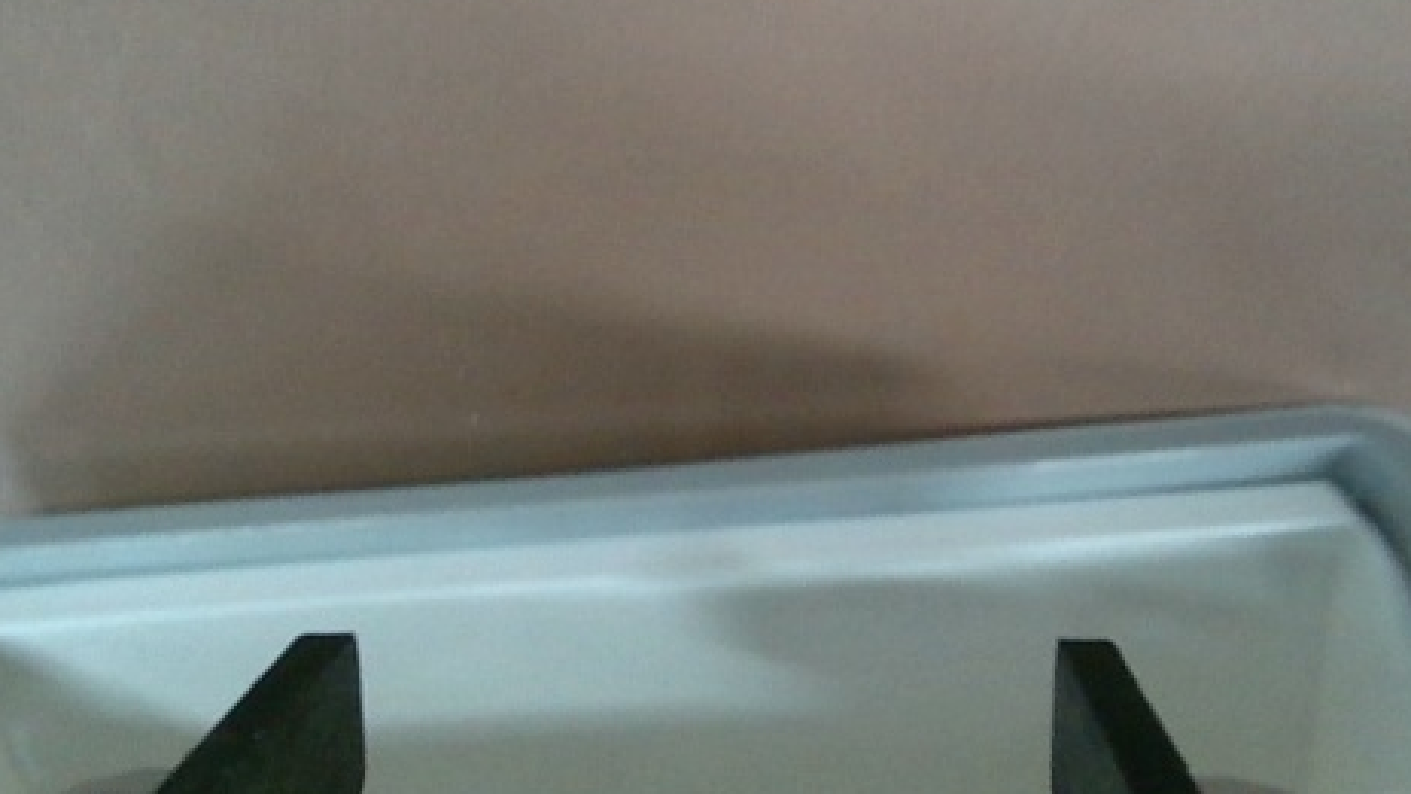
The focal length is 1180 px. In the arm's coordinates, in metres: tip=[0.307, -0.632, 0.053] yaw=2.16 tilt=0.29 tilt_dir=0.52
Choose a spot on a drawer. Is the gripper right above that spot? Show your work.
Drawer: at (713, 673)
Going straight down, the gripper lands at: (707, 705)
Error right in the picture: about -0.003 m
Error up in the picture: about -0.022 m (measured parallel to the ground, though from here the point appears above the landing spot)
Picture right, in the arm's axes = (cos(yaw), sin(yaw)) = (cos(2.16), sin(2.16)) = (-0.556, 0.831)
Picture up, in the arm's axes = (-sin(yaw), cos(yaw)) = (-0.831, -0.556)
Move = error right * picture right + error up * picture up = -0.003 * (-0.556, 0.831) + (-0.022) * (-0.831, -0.556) = (0.020, 0.010) m
Goal = tip + move = (0.307, -0.632) + (0.020, 0.010) = (0.327, -0.622) m
Length of the move = sqrt(0.020^2 + 0.010^2) = 0.022 m
Lined up (within 0.02 m)? 0.022 >= 0.02, so no
